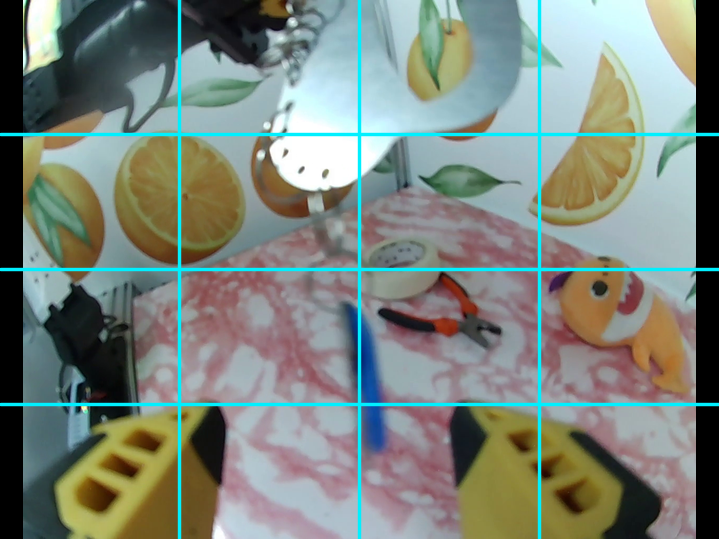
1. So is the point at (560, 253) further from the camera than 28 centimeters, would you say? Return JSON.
{"estimate": true}
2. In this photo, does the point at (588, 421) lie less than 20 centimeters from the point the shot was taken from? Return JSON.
{"estimate": false}
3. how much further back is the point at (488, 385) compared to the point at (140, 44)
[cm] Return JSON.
{"estimate_cm": 18.1}
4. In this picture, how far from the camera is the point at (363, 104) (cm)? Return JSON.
{"estimate_cm": 9.1}
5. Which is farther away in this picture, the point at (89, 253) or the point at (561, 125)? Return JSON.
{"estimate": "point at (89, 253)"}
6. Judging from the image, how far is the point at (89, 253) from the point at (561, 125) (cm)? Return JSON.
{"estimate_cm": 94.4}
